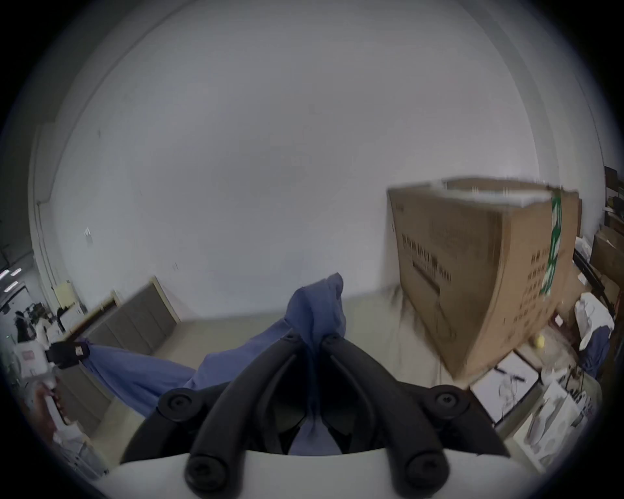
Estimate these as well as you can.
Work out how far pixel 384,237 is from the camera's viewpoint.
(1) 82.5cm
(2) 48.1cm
(1) 82.5cm
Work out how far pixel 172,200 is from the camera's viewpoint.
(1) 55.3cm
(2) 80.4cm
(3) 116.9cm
(2) 80.4cm
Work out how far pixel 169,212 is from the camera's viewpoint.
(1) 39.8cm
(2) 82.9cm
(2) 82.9cm
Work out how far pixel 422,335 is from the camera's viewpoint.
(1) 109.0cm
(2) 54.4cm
(2) 54.4cm
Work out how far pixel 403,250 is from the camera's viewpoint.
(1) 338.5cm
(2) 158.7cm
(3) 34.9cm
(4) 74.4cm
(4) 74.4cm
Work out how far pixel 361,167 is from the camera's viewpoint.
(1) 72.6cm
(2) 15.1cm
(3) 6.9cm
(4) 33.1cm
(1) 72.6cm
